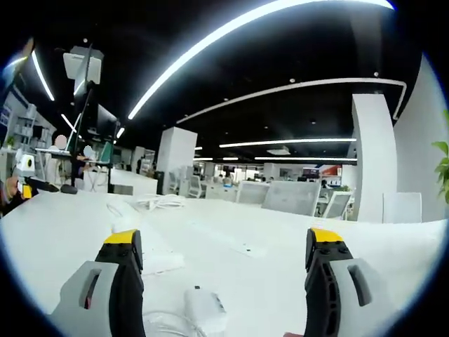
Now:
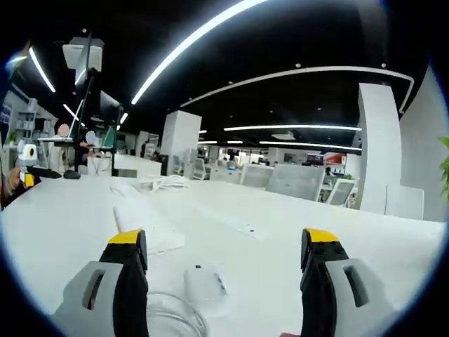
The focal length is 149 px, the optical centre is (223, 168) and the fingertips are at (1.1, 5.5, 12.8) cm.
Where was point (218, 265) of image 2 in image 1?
[217, 285]
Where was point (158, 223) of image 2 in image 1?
[156, 244]
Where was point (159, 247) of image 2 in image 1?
[158, 267]
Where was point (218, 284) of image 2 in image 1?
[217, 303]
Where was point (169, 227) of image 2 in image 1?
[167, 247]
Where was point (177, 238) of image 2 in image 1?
[176, 258]
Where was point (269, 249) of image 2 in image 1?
[265, 268]
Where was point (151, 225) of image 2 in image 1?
[149, 246]
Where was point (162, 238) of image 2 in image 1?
[161, 258]
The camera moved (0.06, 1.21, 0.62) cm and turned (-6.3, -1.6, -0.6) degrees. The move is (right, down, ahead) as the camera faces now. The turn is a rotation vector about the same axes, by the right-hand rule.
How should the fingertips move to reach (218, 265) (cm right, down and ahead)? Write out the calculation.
In image 1: (217, 285)
Lens distortion: too large to triangulate
Estimated depth ≈ 18.4 cm
Right of the camera ≈ -0.7 cm
Down from the camera ≈ 14.3 cm
Offset = (right, down, depth) - fingertips = (-0.7, 14.3, 18.4) - (1.1, 5.5, 12.8) = (-1.8, 8.8, 5.6) cm
Between the fingers? no
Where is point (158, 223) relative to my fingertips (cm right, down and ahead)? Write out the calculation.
In image 1: (156, 244)
Lens distortion: too large to triangulate
Estimated depth ≈ 22.2 cm
Right of the camera ≈ -11.1 cm
Down from the camera ≈ 9.4 cm
Offset = (right, down, depth) - fingertips = (-11.1, 9.4, 22.2) - (1.1, 5.5, 12.8) = (-12.2, 3.9, 9.4) cm
Between the fingers? no
